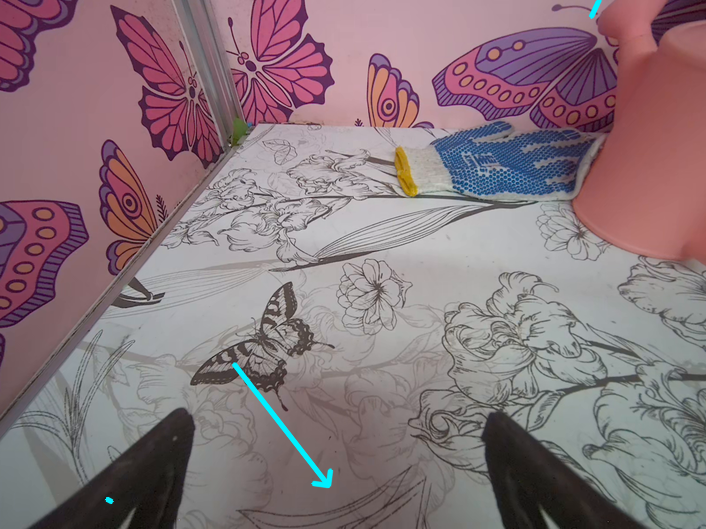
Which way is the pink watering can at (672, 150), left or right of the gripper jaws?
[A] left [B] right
B
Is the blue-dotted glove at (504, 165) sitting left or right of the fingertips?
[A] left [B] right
B
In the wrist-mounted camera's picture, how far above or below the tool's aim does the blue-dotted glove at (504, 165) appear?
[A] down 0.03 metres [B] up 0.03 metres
B
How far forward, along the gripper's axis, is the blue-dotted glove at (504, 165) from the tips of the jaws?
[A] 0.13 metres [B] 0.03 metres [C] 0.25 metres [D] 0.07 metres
C
